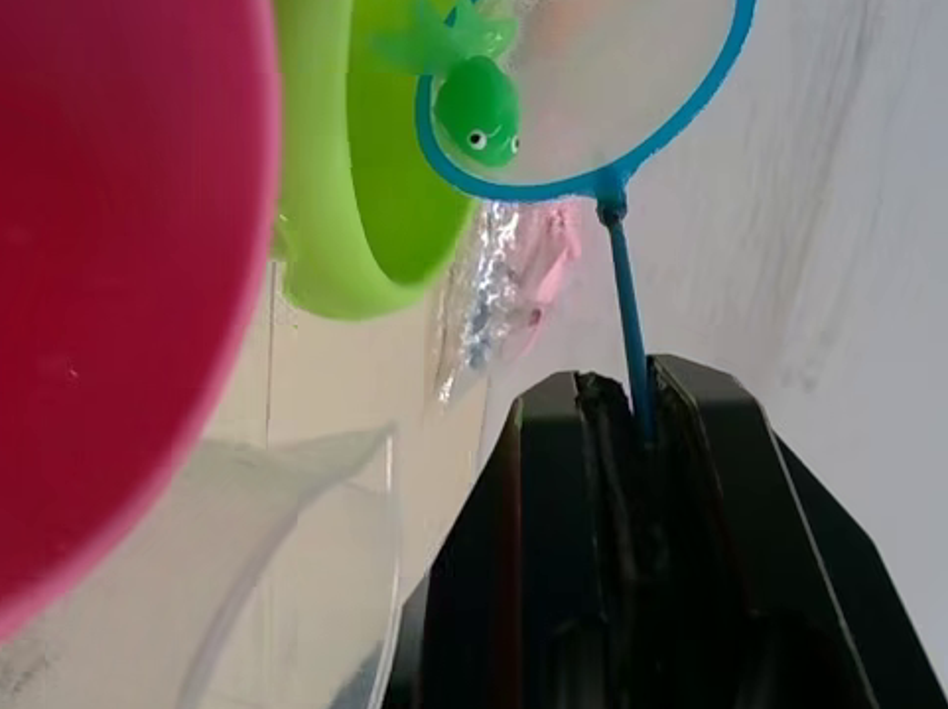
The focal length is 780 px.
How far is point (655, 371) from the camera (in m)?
0.087
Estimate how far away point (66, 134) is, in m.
0.121
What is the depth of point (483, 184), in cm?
17.2
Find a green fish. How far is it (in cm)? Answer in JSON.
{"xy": [477, 103], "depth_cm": 16.9}
